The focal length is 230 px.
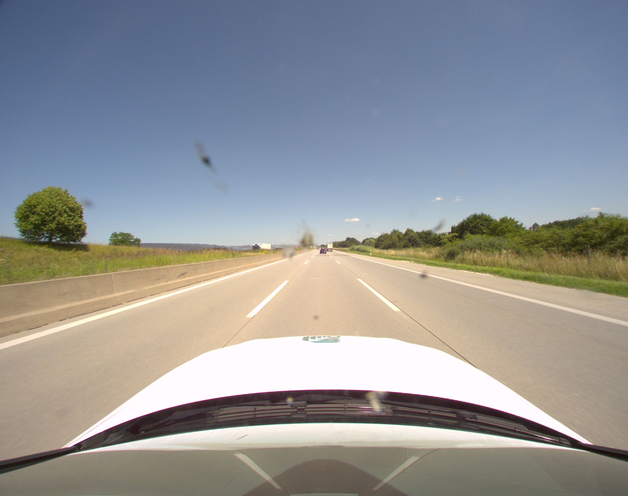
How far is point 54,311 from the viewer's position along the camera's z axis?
5.19 meters

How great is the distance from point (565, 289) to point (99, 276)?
14.4 m

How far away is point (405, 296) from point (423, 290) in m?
1.16

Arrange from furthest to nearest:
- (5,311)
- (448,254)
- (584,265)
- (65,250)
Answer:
(65,250) > (448,254) > (584,265) > (5,311)

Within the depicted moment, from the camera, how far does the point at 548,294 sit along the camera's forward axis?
721cm

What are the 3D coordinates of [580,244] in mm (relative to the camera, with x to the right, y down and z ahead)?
(17540, -148, 15739)

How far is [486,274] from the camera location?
1284 cm

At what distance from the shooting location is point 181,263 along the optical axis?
10479 mm

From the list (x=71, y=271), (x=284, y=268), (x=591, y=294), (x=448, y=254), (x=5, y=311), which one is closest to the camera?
(x=5, y=311)

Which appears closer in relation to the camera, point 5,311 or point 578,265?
point 5,311

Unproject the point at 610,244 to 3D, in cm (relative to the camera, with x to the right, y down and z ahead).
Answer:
(1782, -10, 1435)

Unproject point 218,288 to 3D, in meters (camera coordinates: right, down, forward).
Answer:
(-3.90, 1.63, 9.22)

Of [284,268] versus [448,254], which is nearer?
[284,268]

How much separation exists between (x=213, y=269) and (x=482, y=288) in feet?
41.1

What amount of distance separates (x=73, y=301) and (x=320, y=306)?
5.98 m

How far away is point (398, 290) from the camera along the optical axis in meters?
8.36

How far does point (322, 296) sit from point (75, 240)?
1660 inches

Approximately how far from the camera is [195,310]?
19.7 feet

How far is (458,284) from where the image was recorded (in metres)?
9.43

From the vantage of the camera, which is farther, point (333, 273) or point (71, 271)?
point (333, 273)

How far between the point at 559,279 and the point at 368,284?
7811mm

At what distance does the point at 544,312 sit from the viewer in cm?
531

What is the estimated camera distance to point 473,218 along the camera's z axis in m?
60.9
